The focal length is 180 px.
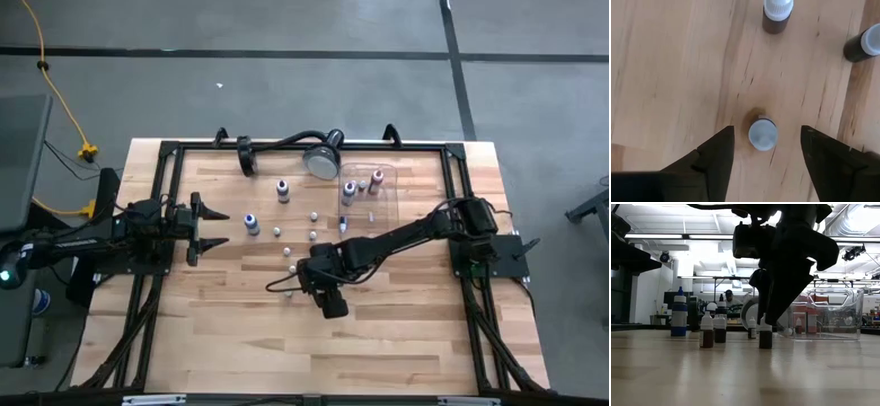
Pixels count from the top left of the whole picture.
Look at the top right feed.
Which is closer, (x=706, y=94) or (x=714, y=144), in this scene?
(x=714, y=144)

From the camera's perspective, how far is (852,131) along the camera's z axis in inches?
5.52

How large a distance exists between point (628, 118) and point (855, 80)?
7.40 inches

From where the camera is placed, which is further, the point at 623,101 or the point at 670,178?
the point at 623,101

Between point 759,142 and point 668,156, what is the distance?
86 mm

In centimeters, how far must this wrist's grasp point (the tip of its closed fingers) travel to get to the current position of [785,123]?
3.8

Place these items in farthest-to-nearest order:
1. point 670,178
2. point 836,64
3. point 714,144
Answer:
1. point 836,64
2. point 714,144
3. point 670,178

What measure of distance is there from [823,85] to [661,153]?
0.143 metres

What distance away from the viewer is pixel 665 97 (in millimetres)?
154

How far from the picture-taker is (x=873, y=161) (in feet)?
0.205

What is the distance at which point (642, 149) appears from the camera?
0.510 feet

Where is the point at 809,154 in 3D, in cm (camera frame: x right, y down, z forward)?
(3.3, 2.7, 9.1)

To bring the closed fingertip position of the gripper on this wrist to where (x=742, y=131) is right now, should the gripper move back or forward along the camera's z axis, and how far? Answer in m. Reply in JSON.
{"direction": "forward", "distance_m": 0.037}

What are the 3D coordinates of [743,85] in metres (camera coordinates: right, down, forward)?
(-0.001, -0.012, 0.145)

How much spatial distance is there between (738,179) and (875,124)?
0.117 m

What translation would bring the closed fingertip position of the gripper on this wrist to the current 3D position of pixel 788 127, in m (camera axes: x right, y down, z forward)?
(0.019, 0.001, 0.034)

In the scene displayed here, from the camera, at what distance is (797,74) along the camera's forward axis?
0.141 m

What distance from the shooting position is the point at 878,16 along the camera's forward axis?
0.448ft

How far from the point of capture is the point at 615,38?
0.153 m

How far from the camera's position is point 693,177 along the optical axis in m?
0.051

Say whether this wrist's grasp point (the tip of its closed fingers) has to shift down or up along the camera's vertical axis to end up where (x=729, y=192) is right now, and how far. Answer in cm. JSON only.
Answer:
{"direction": "down", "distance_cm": 5.5}

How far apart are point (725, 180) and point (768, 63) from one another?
3.63 inches

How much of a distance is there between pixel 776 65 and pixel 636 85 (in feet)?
0.386

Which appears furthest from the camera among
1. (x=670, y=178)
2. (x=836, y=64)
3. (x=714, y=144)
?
(x=836, y=64)

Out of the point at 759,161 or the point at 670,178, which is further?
the point at 759,161

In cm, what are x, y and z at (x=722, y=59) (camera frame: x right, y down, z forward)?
(-1.8, -3.3, 14.6)

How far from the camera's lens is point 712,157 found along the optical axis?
0.223 feet
